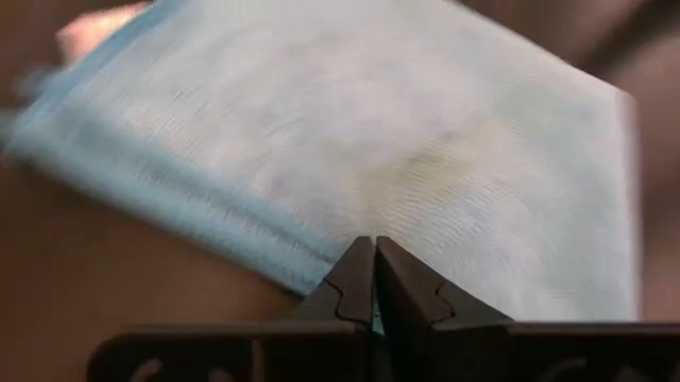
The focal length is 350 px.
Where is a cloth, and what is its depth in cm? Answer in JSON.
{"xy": [299, 125], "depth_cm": 12.5}
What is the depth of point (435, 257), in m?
0.119
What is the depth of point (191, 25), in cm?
12.9
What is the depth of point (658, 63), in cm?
20.4
